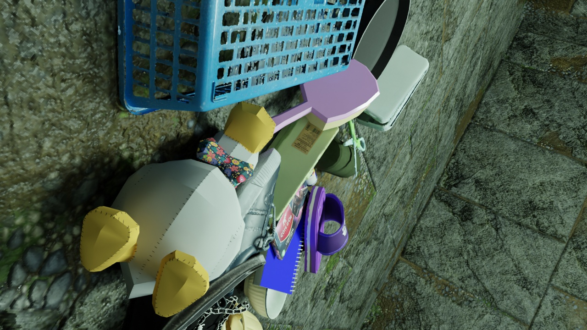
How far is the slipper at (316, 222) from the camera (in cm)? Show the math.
Edges: (315, 186), (315, 273)
Physical span across the line of sight ≈ 18.6 cm
Span in the image = 273 - 186 = 87 px
Focal length ≈ 420 px
Distance from the camera = focal length * physical span / span in the image = 420 * 18.6 / 87 = 89.8 cm
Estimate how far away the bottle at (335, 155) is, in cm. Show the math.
Edges: (323, 152), (359, 169)
Physical span across the line of sight ≈ 8.4 cm
Span in the image = sqrt((359 - 323)^2 + (169 - 152)^2) = 40 px
Distance from the camera = focal length * physical span / span in the image = 420 * 8.4 / 40 = 88.2 cm
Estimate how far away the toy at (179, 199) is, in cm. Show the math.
Edges: (90, 272), (269, 115)
Physical span across the line of sight ≈ 27.1 cm
Span in the image = sqrt((269 - 90)^2 + (272 - 115)^2) = 238 px
Distance from the camera = focal length * physical span / span in the image = 420 * 27.1 / 238 = 47.8 cm
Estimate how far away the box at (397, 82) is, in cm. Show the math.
Edges: (415, 52), (370, 127)
Physical span across the line of sight ≈ 20.2 cm
Span in the image = sqrt((415 - 370)^2 + (127 - 52)^2) = 87 px
Distance from the camera = focal length * physical span / span in the image = 420 * 20.2 / 87 = 97.5 cm
